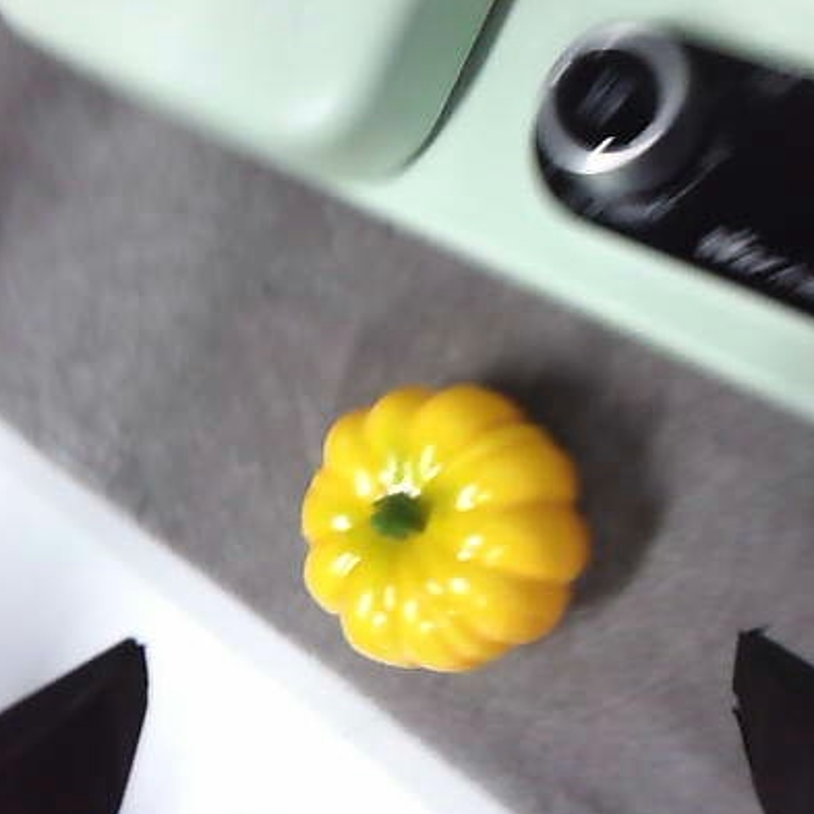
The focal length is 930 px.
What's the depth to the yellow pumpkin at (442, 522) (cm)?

24.1 cm

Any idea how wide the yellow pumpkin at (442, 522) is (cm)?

7.8 cm

